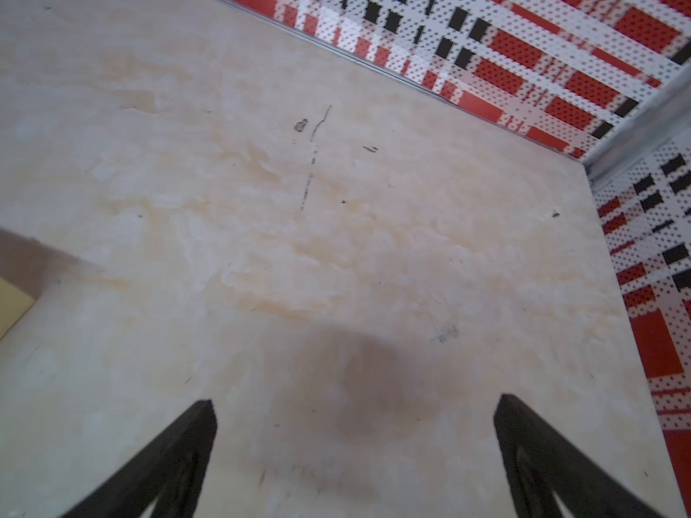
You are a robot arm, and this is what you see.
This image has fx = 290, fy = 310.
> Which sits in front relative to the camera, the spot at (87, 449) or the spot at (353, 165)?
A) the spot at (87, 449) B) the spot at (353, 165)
A)
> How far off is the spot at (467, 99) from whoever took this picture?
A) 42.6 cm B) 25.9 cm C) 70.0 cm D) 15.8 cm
A)
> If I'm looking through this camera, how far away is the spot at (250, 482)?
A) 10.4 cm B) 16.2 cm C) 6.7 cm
B)
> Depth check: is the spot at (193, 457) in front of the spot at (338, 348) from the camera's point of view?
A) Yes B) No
A)
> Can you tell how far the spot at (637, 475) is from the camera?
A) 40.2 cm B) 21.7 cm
B)
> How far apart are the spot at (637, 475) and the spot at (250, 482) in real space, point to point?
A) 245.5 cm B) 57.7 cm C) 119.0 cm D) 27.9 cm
D)
